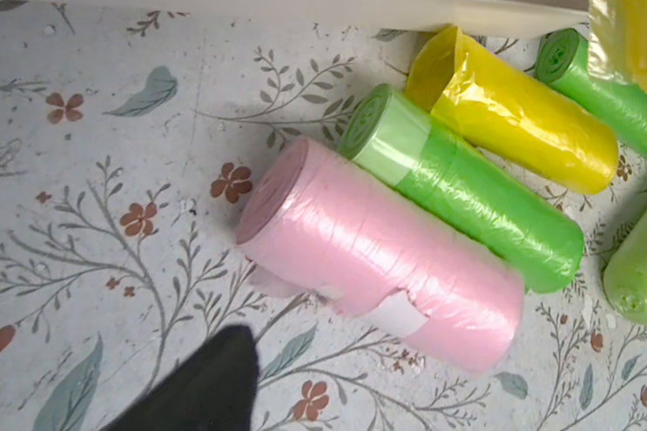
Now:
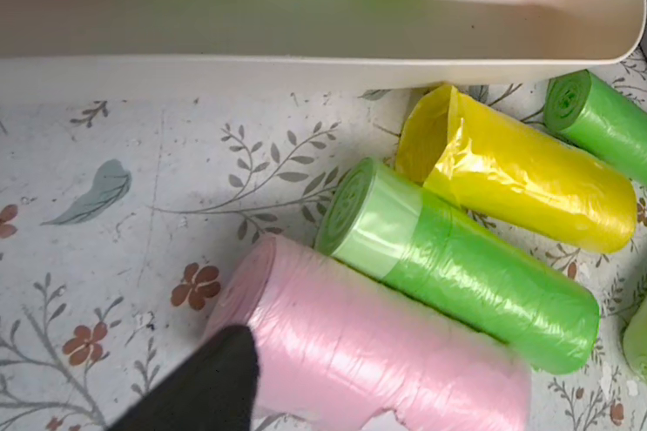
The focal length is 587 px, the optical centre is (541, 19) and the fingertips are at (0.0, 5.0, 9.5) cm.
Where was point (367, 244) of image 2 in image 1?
[383, 152]
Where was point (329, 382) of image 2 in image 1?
[352, 259]
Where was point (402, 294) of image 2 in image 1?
[412, 202]
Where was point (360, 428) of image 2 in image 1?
[377, 306]
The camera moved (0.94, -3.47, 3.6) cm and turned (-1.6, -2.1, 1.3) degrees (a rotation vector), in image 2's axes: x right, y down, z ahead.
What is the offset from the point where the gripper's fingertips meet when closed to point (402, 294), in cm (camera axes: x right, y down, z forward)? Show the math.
Same point in image 1: (412, 202)
Lens distortion: small
With the camera's turn undone = (412, 202) rotated by (1.6, 2.1, -1.3) degrees = (439, 186)
Shift in y = 186 − 294 = -108 px
Pixels from centre = 186 − 19 = 167 px
Depth = (focal length × move down − pixels from centre × move ahead) ÷ shift = (587 × (-3.47) − 167 × 3.6) ÷ (-108) = (-2036.89 − 601.2) ÷ (-108) = -2638.09 ÷ (-108) = 24.4 cm
Right of the camera ≈ -5.8 cm
Down from the camera ≈ 10.7 cm
Offset = (right, down, depth) − fingertips = (-5.8, 10.7, 24.4) − (0.0, 5.0, 9.5) = (-5.8, 5.7, 14.9) cm
Is that point where the fingertips would close? no
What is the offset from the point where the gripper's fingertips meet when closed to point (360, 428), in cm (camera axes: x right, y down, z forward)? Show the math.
Same point in image 1: (377, 306)
Lens distortion: small
With the camera's turn undone = (377, 306) rotated by (1.6, 2.1, -1.3) degrees = (408, 287)
Shift in y = 287 − 428 = -141 px
Pixels from centre = 287 − 19 = 268 px
Depth = (focal length × move down − pixels from centre × move ahead) ÷ shift = (587 × (-3.47) − 268 × 3.6) ÷ (-141) = (-2036.89 − 964.8) ÷ (-141) = -3001.69 ÷ (-141) = 21.3 cm
Right of the camera ≈ -6.6 cm
Down from the camera ≈ 13.9 cm
Offset = (right, down, depth) − fingertips = (-6.6, 13.9, 21.3) − (0.0, 5.0, 9.5) = (-6.6, 8.9, 11.8) cm
Is that point where the fingertips would close? no
